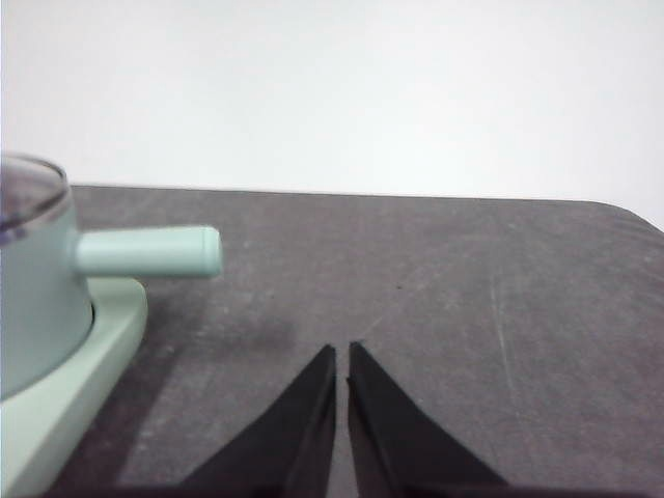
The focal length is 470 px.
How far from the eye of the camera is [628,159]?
28.50 inches

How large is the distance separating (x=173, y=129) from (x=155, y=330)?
0.41 m

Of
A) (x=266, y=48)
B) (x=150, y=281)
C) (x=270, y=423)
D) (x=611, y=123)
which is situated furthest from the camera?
(x=611, y=123)

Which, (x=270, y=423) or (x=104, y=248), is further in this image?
(x=104, y=248)

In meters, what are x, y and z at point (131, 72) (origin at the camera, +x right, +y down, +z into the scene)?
(-0.297, -0.249, 0.668)

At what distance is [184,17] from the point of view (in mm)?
636

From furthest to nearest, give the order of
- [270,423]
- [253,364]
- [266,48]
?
1. [266,48]
2. [253,364]
3. [270,423]

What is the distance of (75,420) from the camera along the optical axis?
0.25m

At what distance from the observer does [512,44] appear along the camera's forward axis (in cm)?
65.1

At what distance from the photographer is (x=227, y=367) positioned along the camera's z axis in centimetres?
35.7

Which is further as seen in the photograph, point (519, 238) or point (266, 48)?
point (266, 48)

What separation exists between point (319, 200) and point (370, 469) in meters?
0.64

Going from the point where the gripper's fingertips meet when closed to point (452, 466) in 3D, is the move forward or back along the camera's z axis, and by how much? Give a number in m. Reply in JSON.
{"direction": "back", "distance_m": 0.053}

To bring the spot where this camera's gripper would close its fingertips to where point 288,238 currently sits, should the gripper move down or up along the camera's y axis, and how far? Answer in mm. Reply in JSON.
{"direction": "up", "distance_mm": 41}

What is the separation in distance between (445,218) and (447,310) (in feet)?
0.83

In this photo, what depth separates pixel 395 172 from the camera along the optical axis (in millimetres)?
734

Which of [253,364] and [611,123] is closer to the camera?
[253,364]

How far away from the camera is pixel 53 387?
25.2 centimetres

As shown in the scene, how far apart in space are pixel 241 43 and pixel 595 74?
50.1 centimetres

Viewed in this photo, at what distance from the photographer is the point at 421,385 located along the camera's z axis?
34.5 cm

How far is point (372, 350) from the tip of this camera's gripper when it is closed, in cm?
26.6

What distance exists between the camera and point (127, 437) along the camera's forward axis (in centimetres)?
29.4

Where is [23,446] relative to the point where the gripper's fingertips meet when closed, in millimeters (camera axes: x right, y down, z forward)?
(-147, 63, 93)

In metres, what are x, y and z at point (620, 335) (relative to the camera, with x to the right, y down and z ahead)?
(0.247, 0.078, 0.413)

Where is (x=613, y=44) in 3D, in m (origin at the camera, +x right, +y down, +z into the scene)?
(0.379, -0.283, 0.651)

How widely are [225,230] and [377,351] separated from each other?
11.67 inches

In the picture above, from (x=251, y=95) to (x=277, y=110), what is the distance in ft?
0.14
